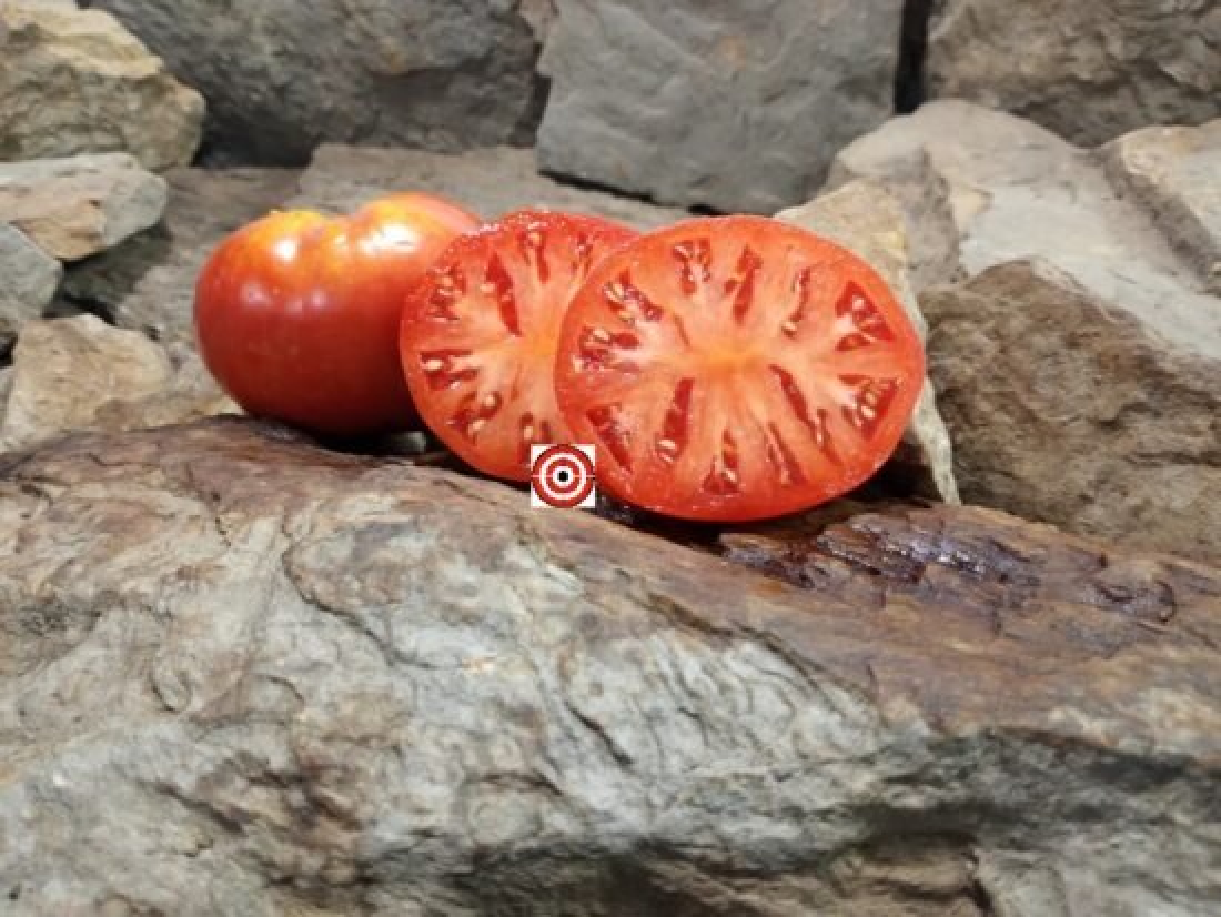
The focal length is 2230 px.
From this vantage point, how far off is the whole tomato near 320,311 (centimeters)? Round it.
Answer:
approx. 65 cm
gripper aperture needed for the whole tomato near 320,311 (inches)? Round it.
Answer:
approx. 3 in
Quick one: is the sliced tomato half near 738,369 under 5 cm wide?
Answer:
nope
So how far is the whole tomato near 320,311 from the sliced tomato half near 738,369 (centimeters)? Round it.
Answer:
approx. 13 cm
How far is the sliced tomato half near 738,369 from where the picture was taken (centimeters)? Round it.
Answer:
approx. 60 cm
